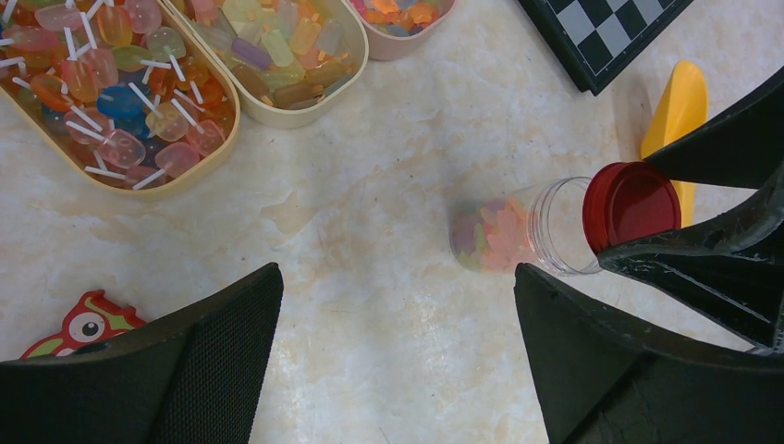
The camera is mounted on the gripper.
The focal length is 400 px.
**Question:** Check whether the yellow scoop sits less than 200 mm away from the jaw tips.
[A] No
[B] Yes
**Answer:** A

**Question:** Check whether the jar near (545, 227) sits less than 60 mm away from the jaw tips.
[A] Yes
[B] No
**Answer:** B

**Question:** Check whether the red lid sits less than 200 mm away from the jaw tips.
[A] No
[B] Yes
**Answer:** B

